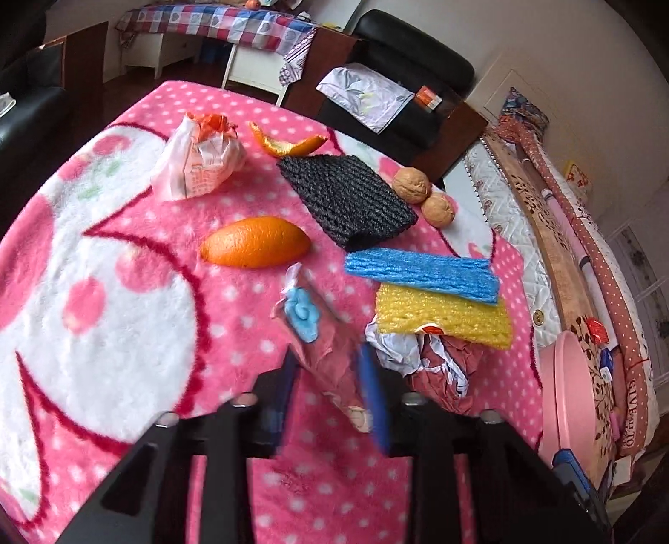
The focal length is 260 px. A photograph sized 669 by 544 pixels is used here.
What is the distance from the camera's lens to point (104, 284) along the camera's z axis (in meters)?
0.10

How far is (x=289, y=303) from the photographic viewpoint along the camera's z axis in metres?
0.12

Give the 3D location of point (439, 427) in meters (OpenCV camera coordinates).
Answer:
(0.030, 0.044, 0.061)

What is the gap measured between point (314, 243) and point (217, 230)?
65mm

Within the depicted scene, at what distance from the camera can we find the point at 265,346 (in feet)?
0.42

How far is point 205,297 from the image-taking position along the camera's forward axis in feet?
0.42

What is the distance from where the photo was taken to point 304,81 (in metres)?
1.02

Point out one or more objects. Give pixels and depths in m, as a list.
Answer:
- crumpled red-white wrapper (435, 371): 0.140 m
- curled peel strip (286, 143): 0.207 m
- pink dotted blanket (120, 295): 0.104 m
- white-orange bag (196, 162): 0.132 m
- blue flower (302, 314): 0.122 m

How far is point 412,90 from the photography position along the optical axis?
1248 mm

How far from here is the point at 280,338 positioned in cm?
13.5

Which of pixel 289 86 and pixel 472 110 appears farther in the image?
pixel 289 86

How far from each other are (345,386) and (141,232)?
14.5cm

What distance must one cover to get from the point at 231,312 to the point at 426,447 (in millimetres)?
112

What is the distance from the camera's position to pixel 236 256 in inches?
5.43

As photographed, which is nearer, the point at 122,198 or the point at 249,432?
the point at 249,432

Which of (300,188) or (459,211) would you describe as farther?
(459,211)

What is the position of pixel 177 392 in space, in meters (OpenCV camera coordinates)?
(-0.074, 0.056, 0.097)

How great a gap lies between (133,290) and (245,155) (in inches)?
4.52
